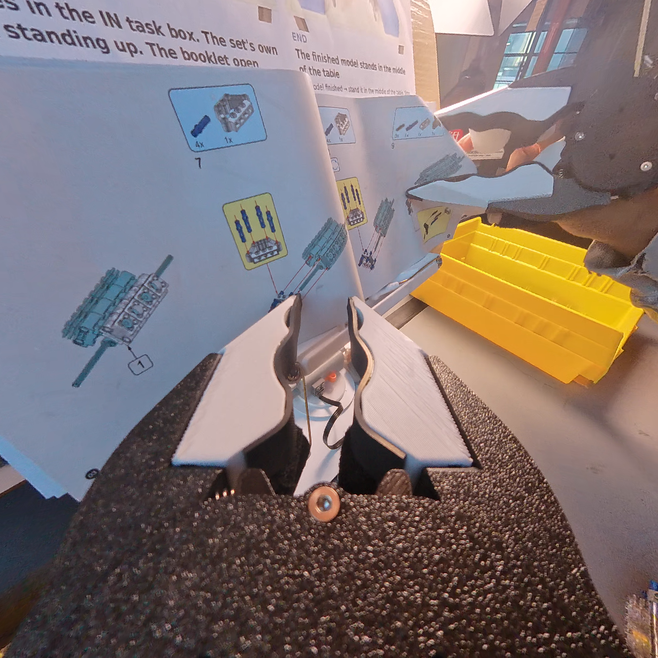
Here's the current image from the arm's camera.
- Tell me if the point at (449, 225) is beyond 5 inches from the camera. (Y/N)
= Y.
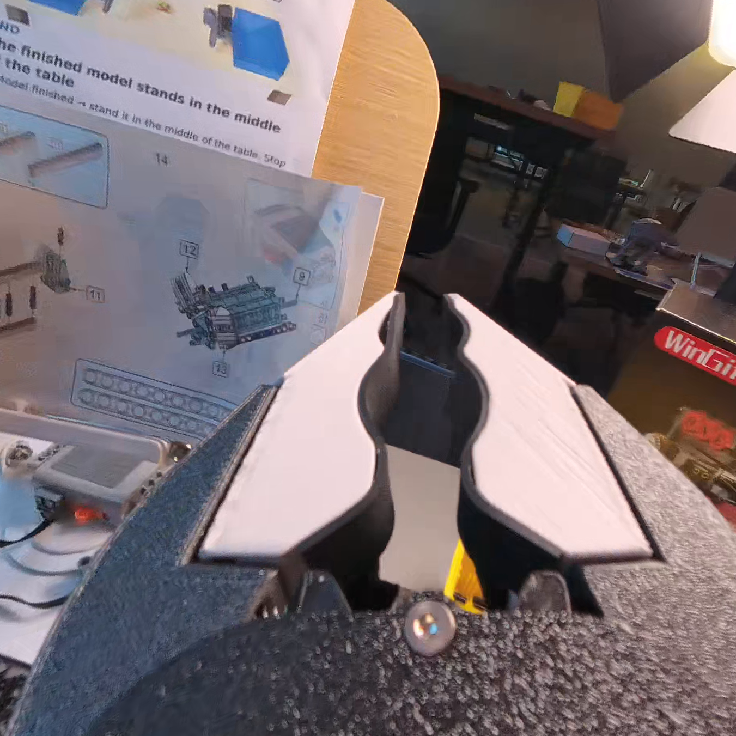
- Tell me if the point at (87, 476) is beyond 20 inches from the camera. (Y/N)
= N.
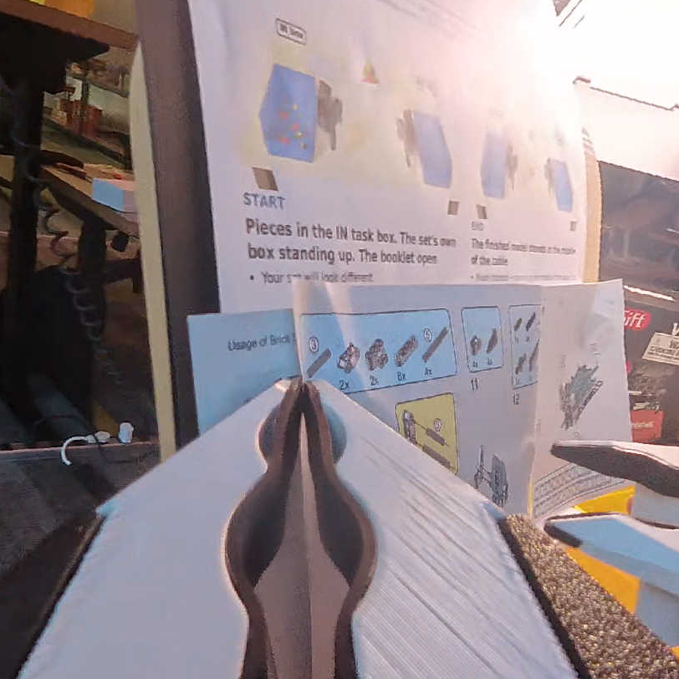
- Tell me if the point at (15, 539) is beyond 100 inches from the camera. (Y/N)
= N.
